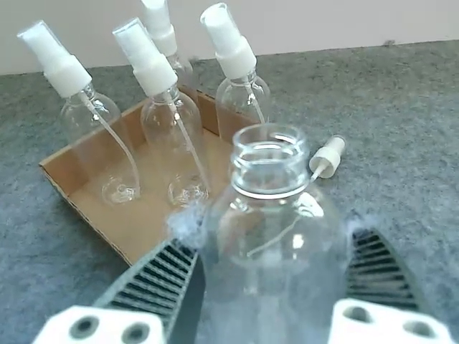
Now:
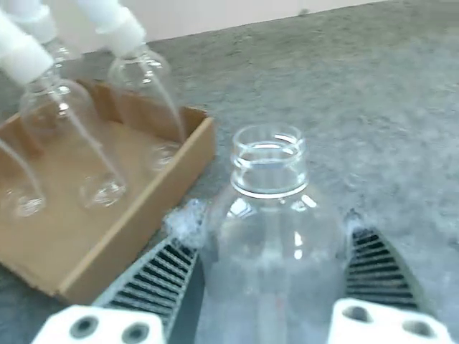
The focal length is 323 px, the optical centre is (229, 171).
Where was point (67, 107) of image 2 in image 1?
[178, 117]
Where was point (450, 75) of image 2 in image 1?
out of view
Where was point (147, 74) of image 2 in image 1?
[250, 96]
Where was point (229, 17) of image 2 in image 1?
[315, 41]
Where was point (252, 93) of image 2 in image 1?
[331, 118]
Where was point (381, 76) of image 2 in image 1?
out of view
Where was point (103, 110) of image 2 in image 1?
hidden
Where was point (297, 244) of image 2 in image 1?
moved
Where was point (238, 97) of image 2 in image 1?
[317, 121]
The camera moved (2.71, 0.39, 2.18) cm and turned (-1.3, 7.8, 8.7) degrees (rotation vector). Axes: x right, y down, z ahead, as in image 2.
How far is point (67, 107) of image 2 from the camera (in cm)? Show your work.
Match in image 1: (178, 117)
Lens distortion: small
Corrected for the turn = (178, 117) rotated by (1.3, -7.8, -8.7) degrees = (123, 120)
Parallax in x = 123 - 67 = 56 px
Pixels from centre = 123 - 229 = -106 px
Depth = (focal length * move right - pixels from centre * move ahead) / parallax = (323 * 2.71 - (-106) * 2.18) / 56 = (875.33 - (-231.08)) / 56 = 1106.41 / 56 = 19.8 cm
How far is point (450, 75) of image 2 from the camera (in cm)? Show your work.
Match in image 1: out of view, so can't triangulate
Estimated depth ~ 33.1 cm
